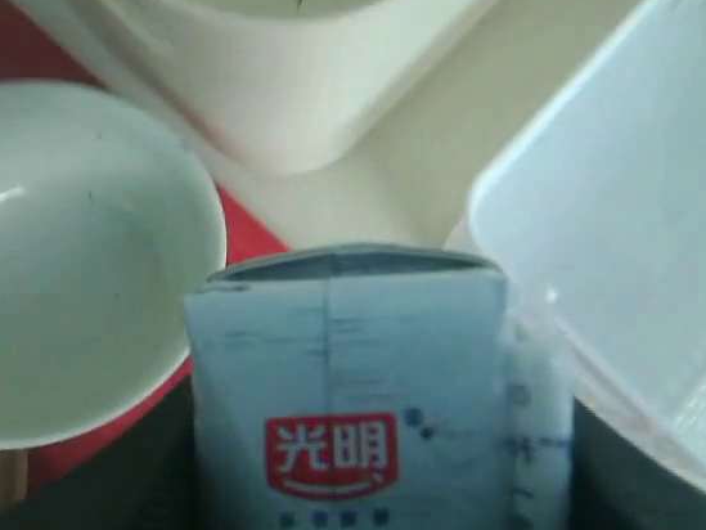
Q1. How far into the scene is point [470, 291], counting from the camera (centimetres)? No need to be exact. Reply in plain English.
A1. Point [470, 291] sits 8cm from the camera.

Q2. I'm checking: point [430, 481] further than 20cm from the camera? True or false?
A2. false

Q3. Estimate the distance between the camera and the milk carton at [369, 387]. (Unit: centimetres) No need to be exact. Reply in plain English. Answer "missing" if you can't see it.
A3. The distance from the camera to the milk carton at [369, 387] is 8cm.

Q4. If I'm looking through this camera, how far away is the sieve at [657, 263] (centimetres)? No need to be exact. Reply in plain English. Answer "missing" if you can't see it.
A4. missing

